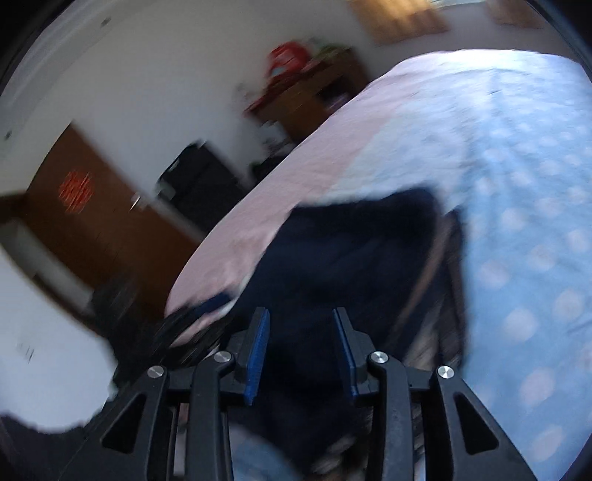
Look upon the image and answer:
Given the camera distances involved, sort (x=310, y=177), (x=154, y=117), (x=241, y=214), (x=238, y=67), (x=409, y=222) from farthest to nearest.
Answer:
1. (x=238, y=67)
2. (x=154, y=117)
3. (x=241, y=214)
4. (x=310, y=177)
5. (x=409, y=222)

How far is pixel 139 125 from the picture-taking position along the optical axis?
1.324m

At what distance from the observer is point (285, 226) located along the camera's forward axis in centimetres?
30.9

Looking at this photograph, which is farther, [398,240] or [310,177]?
[310,177]

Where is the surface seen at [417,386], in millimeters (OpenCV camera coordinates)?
(44, 48, 65)

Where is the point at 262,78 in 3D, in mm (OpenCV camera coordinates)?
(-351, -1722, 1718)

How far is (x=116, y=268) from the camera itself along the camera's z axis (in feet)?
5.076

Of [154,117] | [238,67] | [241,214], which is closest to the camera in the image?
[241,214]

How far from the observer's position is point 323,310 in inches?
7.36

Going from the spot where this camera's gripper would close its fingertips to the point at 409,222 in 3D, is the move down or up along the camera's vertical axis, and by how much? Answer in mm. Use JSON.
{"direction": "up", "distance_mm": 64}

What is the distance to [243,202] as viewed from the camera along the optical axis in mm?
624

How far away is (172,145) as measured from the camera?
155.6 cm

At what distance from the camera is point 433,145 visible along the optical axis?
0.292m

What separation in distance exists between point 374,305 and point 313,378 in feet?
0.237

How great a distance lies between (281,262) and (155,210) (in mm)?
1853

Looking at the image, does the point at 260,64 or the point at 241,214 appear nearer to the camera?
the point at 241,214

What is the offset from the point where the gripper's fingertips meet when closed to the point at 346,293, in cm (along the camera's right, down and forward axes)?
(3.8, -0.5, 5.5)

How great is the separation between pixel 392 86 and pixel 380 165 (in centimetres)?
51.9

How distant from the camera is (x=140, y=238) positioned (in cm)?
160.5

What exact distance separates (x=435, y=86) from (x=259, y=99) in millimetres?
1573

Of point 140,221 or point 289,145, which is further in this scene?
point 289,145

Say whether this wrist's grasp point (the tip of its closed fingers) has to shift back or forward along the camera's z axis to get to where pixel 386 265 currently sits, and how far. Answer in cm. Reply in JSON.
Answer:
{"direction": "forward", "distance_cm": 4.7}

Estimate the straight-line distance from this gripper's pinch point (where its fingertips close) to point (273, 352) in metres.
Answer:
0.078

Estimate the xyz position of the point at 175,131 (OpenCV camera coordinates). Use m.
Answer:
(-1.041, -1.040, 1.524)

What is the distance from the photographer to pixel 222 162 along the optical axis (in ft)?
5.692

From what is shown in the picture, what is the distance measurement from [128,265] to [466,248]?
2186 mm

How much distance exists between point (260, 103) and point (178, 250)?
1449 mm
